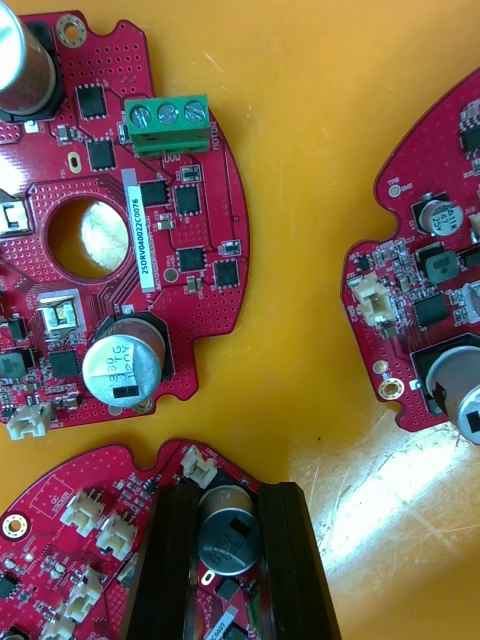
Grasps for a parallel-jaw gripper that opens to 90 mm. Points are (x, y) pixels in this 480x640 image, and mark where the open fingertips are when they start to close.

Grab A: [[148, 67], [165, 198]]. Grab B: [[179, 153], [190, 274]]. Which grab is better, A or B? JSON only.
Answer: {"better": "A", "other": "finger_hits_object"}

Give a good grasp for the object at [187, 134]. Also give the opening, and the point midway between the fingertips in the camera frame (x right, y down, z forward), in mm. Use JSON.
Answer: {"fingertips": [[164, 53], [174, 207]], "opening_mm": 31, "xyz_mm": [-13, -38, 83]}

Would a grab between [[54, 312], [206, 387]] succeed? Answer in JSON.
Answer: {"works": true}

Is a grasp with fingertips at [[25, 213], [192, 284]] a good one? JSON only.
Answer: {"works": false, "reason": "misses"}

